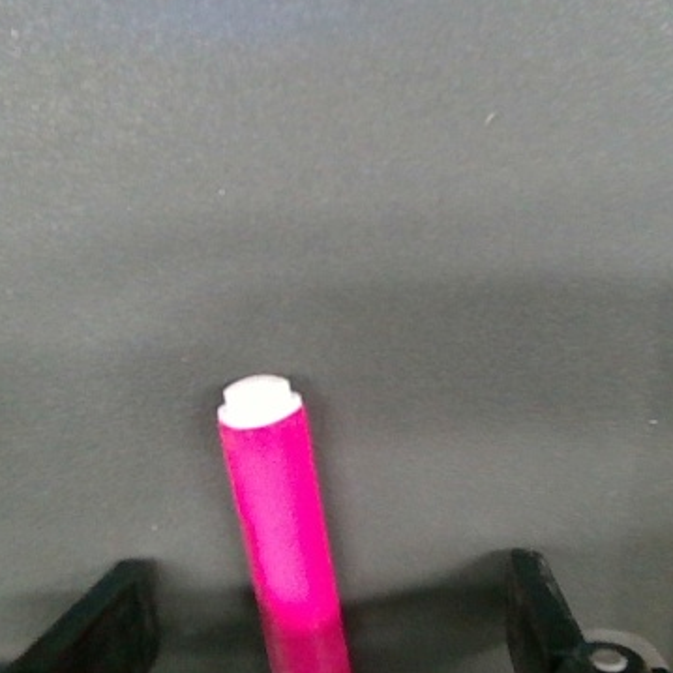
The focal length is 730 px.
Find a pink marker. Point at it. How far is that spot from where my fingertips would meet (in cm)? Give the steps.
Where the fingertips would meet: pixel (333, 612), depth ≈ 16.4 cm
Pink marker: pixel (263, 415), depth ≈ 13.0 cm
Forward = object depth − fingertip depth = 13.0 − 16.4 = -3.4 cm
Right of the fingertips ≈ -1.0 cm
Down from the fingertips ≈ -4.8 cm
Distance = √(forward² + right² + down²) = √((-3.4)² + (-1.0)² + (-4.8)²) = 6.0 cm
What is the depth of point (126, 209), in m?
0.129
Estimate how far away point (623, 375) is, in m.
0.142
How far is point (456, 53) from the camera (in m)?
0.126
